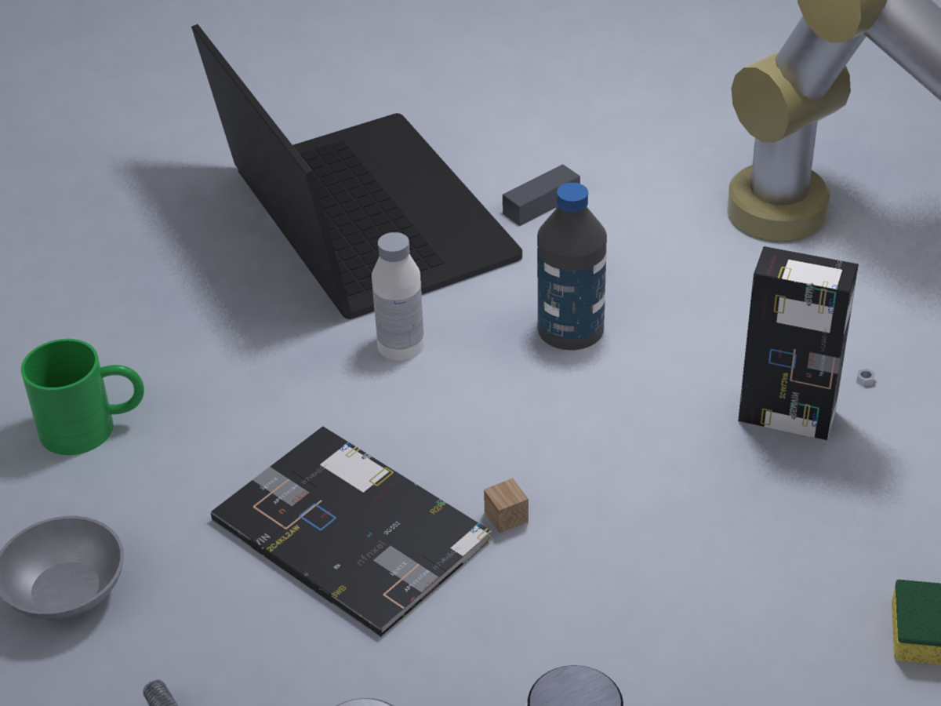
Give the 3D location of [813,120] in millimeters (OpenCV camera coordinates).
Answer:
(355, -240, 1762)

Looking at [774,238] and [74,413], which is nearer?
[74,413]

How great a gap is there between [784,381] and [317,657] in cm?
50.2

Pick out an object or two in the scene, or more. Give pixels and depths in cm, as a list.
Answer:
- bowl (59, 567): 151.7 cm
- block (506, 505): 152.3 cm

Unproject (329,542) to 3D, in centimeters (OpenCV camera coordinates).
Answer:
(-12.6, 16.9, 152.1)

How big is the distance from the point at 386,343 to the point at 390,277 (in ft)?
0.277

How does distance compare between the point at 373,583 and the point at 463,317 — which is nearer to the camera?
the point at 373,583

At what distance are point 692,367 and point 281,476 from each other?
424mm

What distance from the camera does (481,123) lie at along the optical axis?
203.1 centimetres

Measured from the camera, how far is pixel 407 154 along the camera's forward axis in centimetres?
196.7

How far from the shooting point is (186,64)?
84.57 inches

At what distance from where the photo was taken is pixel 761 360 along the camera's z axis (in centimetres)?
157.8

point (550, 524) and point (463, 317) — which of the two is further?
point (463, 317)

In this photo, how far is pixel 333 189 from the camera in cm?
191.7

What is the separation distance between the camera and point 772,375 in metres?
1.585

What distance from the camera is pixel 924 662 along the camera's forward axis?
1413 mm

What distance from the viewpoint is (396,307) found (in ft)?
5.483

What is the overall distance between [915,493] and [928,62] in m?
0.404
